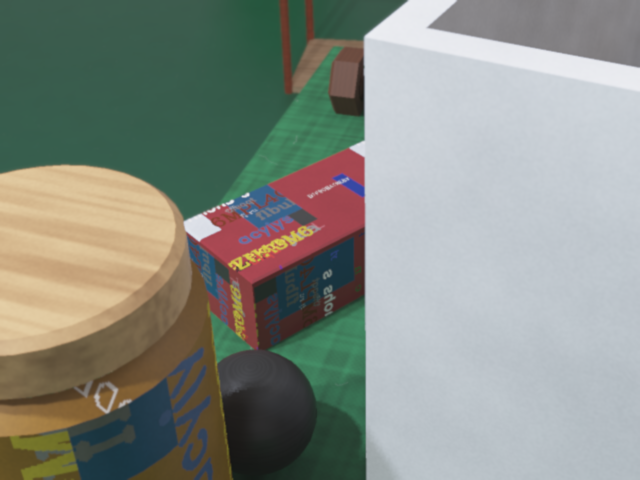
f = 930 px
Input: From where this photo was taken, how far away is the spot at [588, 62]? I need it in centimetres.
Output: 15.7 cm
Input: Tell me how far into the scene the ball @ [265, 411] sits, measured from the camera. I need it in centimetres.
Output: 27.9 cm
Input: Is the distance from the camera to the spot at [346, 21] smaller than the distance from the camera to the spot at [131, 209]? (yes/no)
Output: No
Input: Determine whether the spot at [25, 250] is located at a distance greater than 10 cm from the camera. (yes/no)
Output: Yes
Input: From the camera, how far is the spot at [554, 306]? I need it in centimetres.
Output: 17.9 cm
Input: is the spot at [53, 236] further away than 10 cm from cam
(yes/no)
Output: Yes
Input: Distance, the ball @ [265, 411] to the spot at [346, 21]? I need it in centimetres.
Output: 192.0 cm
